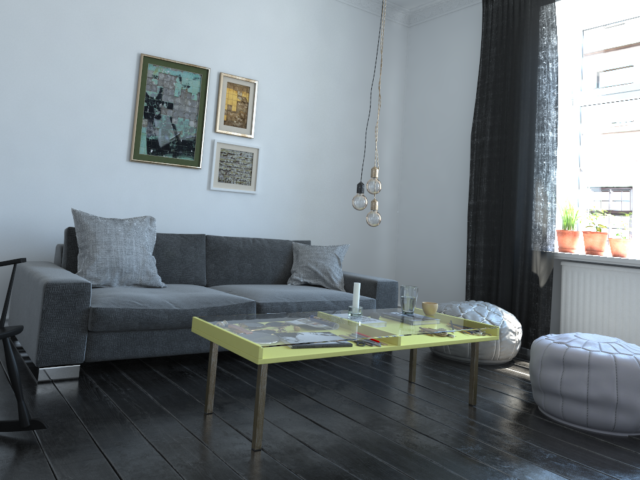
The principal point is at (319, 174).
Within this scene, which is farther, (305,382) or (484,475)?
(305,382)

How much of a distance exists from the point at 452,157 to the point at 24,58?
3.57 m

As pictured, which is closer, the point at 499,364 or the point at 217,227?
the point at 499,364

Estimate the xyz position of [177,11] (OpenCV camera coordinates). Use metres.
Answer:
(-1.12, -1.27, 4.31)

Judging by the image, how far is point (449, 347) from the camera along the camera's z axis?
145 inches

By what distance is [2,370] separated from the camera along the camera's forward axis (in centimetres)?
279

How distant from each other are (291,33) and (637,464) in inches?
156

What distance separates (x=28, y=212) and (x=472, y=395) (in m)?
2.97

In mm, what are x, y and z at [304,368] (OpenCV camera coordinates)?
(-90, 1146, 3252)

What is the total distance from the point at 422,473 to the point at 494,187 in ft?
9.74

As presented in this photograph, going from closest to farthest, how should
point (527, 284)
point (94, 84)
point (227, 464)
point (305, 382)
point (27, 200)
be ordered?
1. point (227, 464)
2. point (305, 382)
3. point (27, 200)
4. point (94, 84)
5. point (527, 284)

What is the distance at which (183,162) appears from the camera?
4.28 meters

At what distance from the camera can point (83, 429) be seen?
6.95ft

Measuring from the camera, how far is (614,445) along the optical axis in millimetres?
2370

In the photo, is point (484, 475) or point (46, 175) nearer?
point (484, 475)

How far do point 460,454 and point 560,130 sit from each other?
324cm

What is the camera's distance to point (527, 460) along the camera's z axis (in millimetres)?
2137

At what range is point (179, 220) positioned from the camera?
4263mm

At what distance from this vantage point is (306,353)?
212cm

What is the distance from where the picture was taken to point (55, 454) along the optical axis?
190cm

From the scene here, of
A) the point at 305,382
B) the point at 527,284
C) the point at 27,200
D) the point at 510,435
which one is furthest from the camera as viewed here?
the point at 527,284

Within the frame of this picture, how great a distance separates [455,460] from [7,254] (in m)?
3.00

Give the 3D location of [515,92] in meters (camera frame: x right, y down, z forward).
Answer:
(1.60, -0.67, 4.49)
